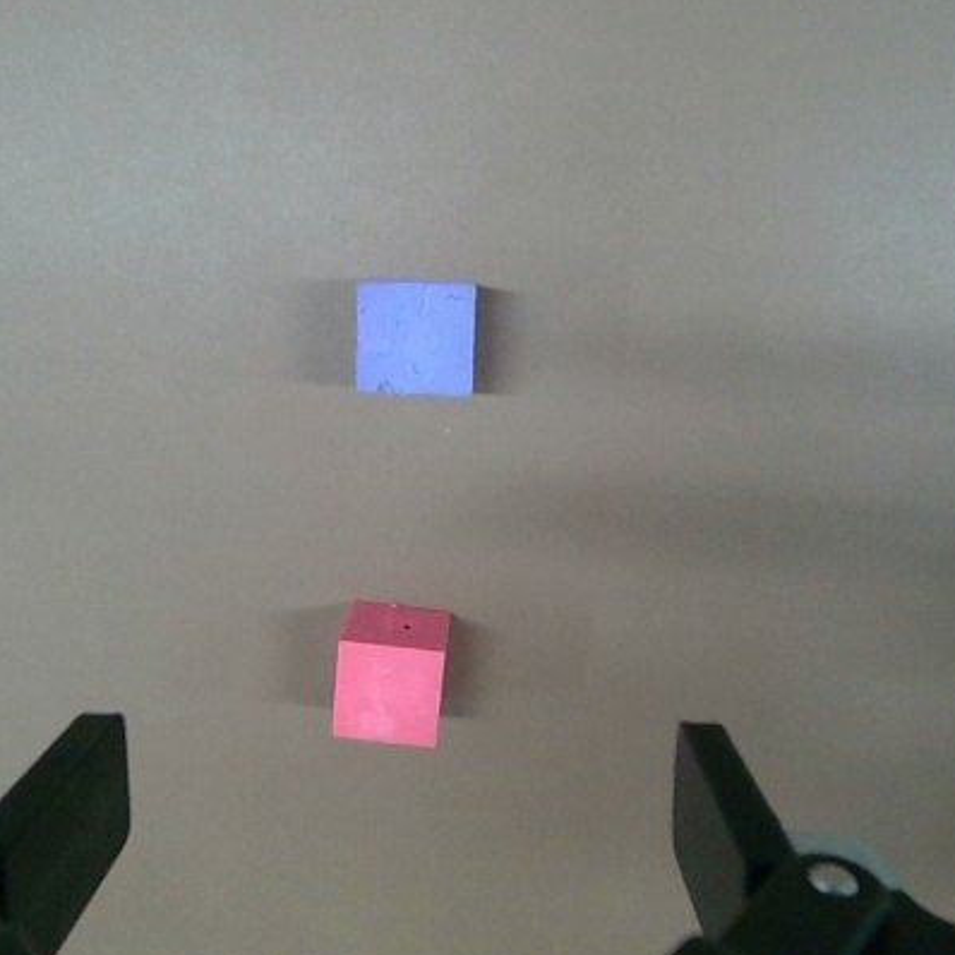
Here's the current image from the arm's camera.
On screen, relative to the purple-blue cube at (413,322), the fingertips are lower.
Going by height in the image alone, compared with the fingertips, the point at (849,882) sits lower.
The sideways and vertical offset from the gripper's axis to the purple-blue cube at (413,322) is 1.5 cm left and 8.6 cm up.
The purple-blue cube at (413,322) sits 34.1 cm from the gripper's fingertips.
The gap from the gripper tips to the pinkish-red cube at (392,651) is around 36.1 cm.
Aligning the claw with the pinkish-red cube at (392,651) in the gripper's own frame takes 2.9 cm left and 9.6 cm down.
